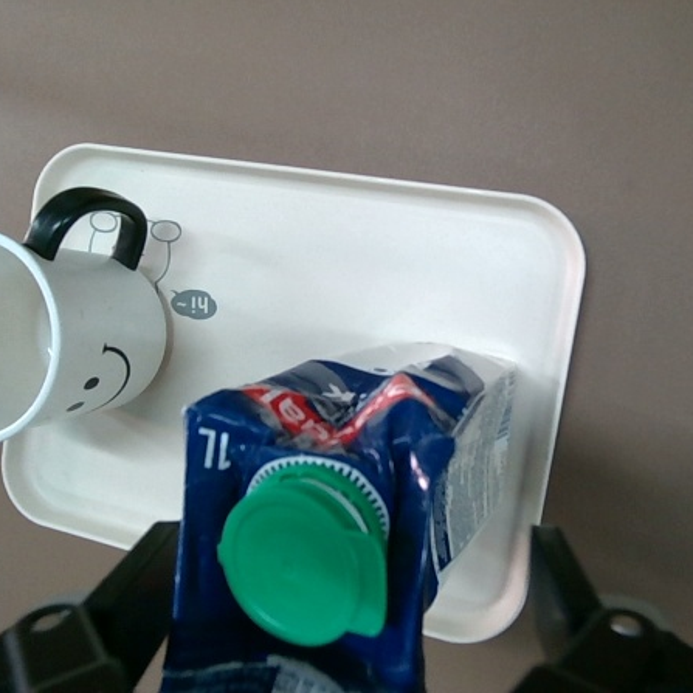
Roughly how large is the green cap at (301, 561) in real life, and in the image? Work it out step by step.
Physical span: about 3.4 cm
Opposite edges: (300, 644), (303, 456)
Apparent span = sqrt((303 - 300)^2 + (644 - 456)^2) = 188 px
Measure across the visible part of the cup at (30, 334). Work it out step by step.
Physical span: about 8.4 cm
Opposite edges: (1, 235), (56, 419)
Apparent span = sqrt((56 - 1)^2 + (419 - 235)^2) = 192 px
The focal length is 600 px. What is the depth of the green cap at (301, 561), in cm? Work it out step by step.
Distance = focal length * physical span / apparent span = 600 * 3.4 / 188 = 10.9 cm
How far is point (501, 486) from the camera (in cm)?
29.2
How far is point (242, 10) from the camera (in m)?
0.326
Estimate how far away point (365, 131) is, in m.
0.311
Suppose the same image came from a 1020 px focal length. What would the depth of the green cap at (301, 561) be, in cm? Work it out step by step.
Distance = focal length * physical span / apparent span = 1020 * 3.4 / 188 = 18.4 cm
